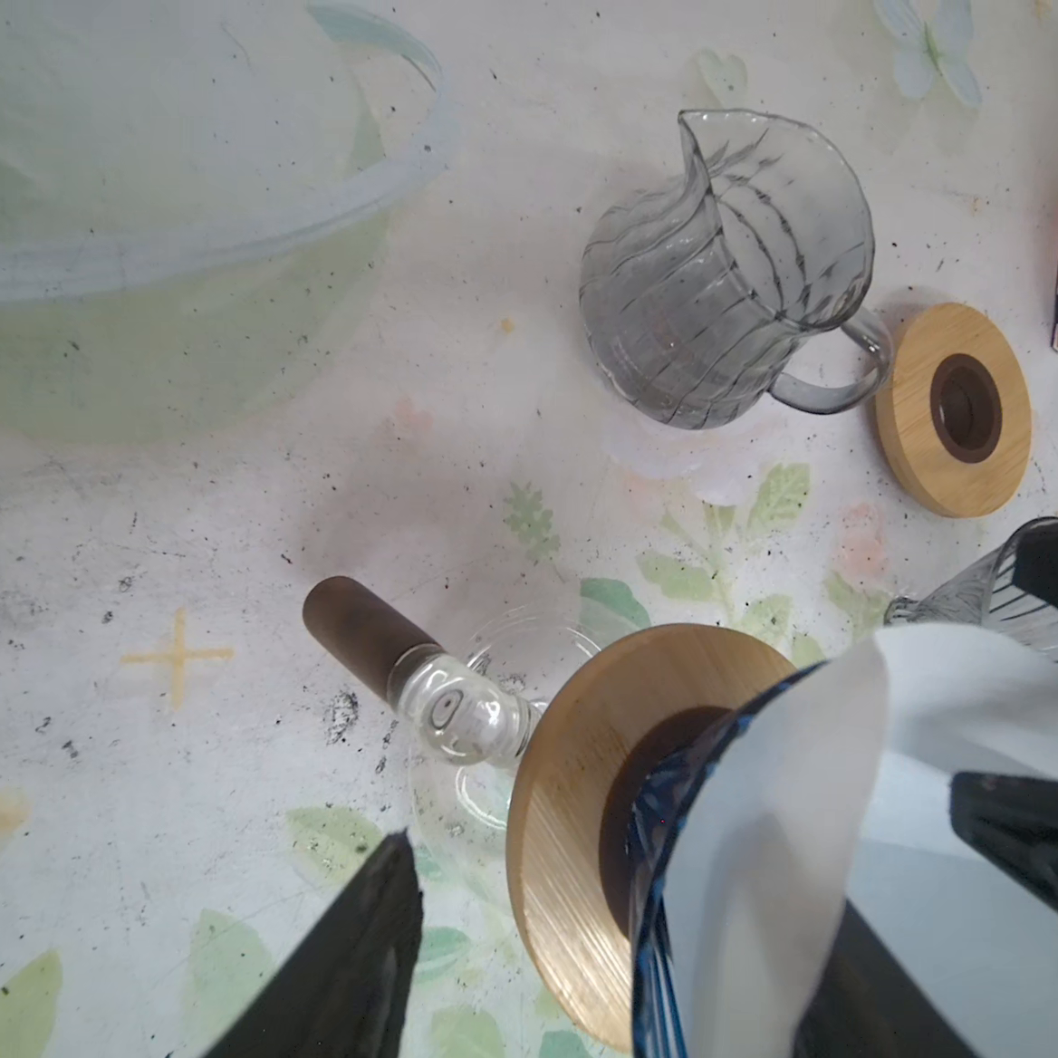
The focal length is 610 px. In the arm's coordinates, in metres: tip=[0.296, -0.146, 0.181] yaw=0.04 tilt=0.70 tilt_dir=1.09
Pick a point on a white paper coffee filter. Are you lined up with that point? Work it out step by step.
White paper coffee filter: pixel (779, 827)
Where the gripper would land if lowered vertically: (487, 773)
Gap right in the image: about 0.020 m
Gap up in the image: about 0.009 m (measured parallel to the ground, though from here the point appears below the landing spot)
Image right, in the arm's axes = (cos(yaw), sin(yaw)) = (cos(0.04), sin(0.04)) = (0.999, 0.040)
Image up, in the arm's axes = (-sin(yaw), cos(yaw)) = (-0.040, 0.999)
Move = gap right * image right + gap up * image up = 0.020 * (0.999, 0.040) + 0.009 * (-0.040, 0.999) = (0.020, 0.010) m
New position = tip + move = (0.296, -0.146) + (0.020, 0.010) = (0.316, -0.136) m
Distance to move = sqrt(0.020^2 + 0.010^2) = 0.022 m
Lined up (within 0.02 m)? 0.022 >= 0.02, so no
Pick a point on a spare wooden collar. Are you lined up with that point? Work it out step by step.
Spare wooden collar: pixel (954, 408)
Where the gripper would land if lowered vertically: (487, 773)
Gap right in the image: about 0.304 m
Gap up in the image: about 0.148 m
Image right, in the arm's axes = (cos(yaw), sin(yaw)) = (cos(0.04), sin(0.04)) = (0.999, 0.040)
Image up, in the arm's axes = (-sin(yaw), cos(yaw)) = (-0.040, 0.999)
Move = gap right * image right + gap up * image up = 0.304 * (0.999, 0.040) + 0.148 * (-0.040, 0.999) = (0.298, 0.160) m
New position = tip + move = (0.296, -0.146) + (0.298, 0.160) = (0.594, 0.014) m
Distance to move = sqrt(0.298^2 + 0.160^2) = 0.338 m
Lined up (within 0.02 m)? 0.338 >= 0.02, so no
